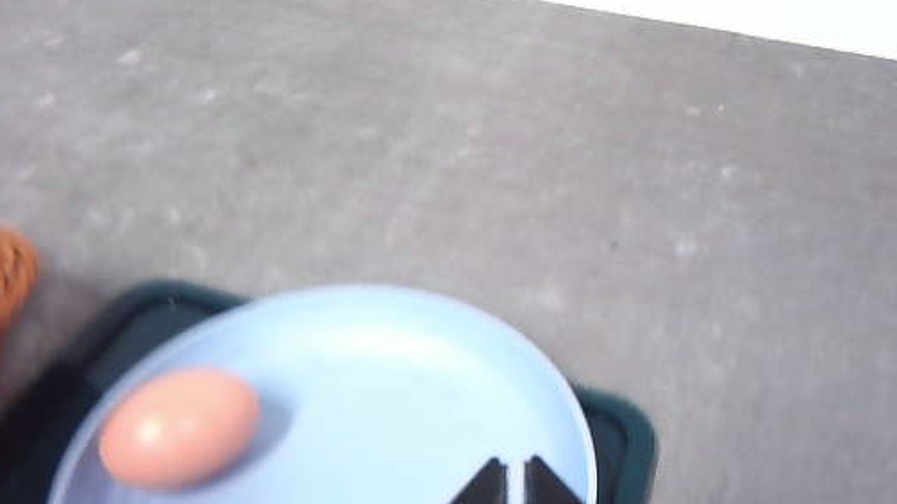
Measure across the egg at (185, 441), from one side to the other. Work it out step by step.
Actual span ≈ 4.2 cm
Edges: (155, 380), (205, 479)
Span in pixels = √((205 - 155)² + (479 - 380)²) = 111 px
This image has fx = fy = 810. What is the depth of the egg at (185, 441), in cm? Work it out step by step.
Distance from the camera = focal length × actual span / span in pixels = 810 × 4.2 / 111 = 30.6 cm
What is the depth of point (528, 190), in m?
0.489
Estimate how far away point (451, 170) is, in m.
0.500
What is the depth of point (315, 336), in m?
0.372
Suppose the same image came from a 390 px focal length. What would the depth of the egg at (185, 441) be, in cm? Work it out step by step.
Distance from the camera = focal length × actual span / span in pixels = 390 × 4.2 / 111 = 14.8 cm
